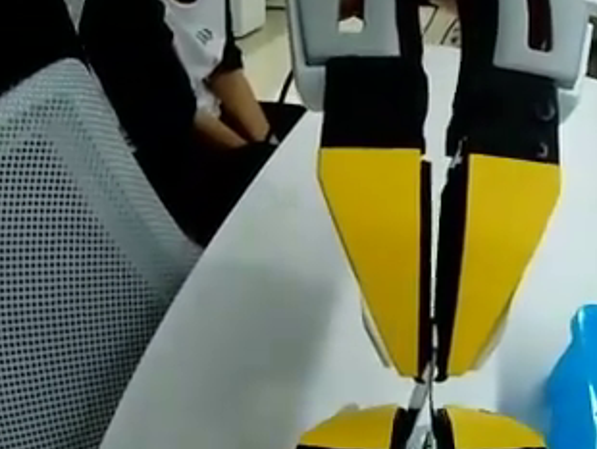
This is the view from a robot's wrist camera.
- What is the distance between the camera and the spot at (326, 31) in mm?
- 87 millimeters
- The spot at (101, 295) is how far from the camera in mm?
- 226 millimeters
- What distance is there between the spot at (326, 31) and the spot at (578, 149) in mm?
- 375 millimeters
